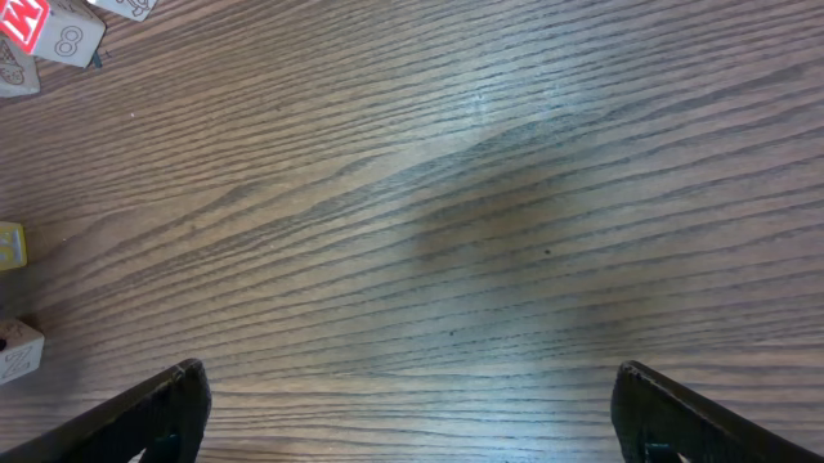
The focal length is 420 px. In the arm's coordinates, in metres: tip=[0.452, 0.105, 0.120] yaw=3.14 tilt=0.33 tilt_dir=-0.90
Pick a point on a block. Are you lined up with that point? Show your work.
Block: at (21, 354)
Going straight down, the gripper lands at: (459, 257)
Error right in the picture: about -0.293 m
Error up in the picture: about -0.082 m
Picture right, in the arm's axes = (cos(yaw), sin(yaw)) = (cos(3.14), sin(3.14)) = (-1.000, 0.002)
Picture up, in the arm's axes = (-sin(yaw), cos(yaw)) = (-0.002, -1.000)
Move = error right * picture right + error up * picture up = -0.293 * (-1.000, 0.002) + (-0.082) * (-0.002, -1.000) = (0.293, 0.081) m
New position = tip + move = (0.452, 0.105) + (0.293, 0.081) = (0.745, 0.186) m
Length of the move = sqrt(0.293^2 + 0.081^2) = 0.304 m
Lined up (within 0.02 m)? 0.304 >= 0.02, so no
